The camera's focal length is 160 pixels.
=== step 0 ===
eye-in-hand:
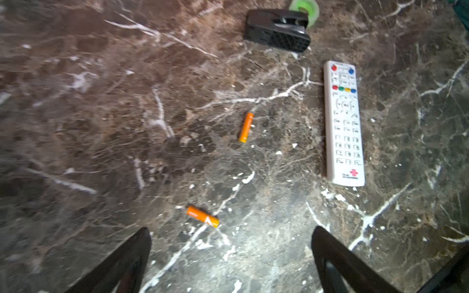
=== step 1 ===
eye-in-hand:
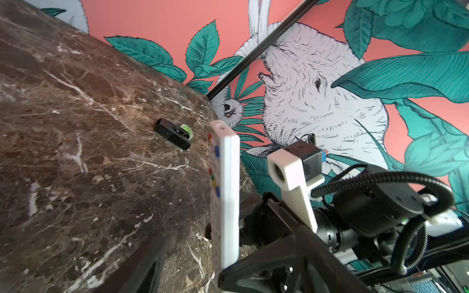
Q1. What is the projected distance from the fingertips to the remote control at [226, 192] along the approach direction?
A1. Looks like 3.7 cm.

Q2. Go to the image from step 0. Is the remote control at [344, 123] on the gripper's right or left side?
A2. Right.

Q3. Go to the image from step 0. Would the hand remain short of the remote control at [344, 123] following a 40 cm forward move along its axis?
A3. no

